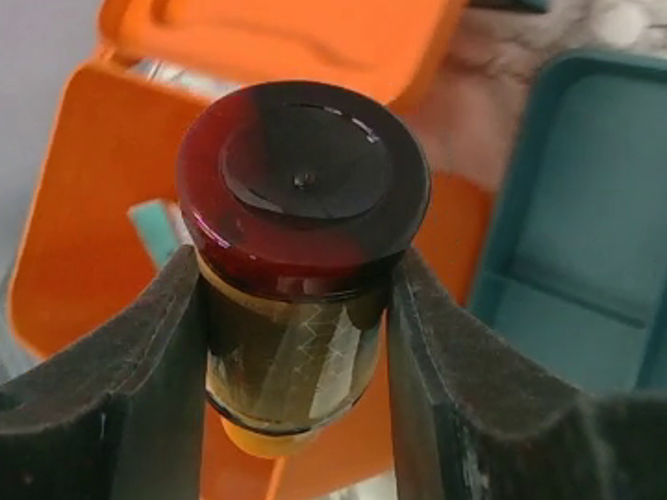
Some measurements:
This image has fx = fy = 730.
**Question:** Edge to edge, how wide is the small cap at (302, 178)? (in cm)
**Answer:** 4.3

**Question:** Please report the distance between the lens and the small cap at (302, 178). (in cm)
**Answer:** 12.4

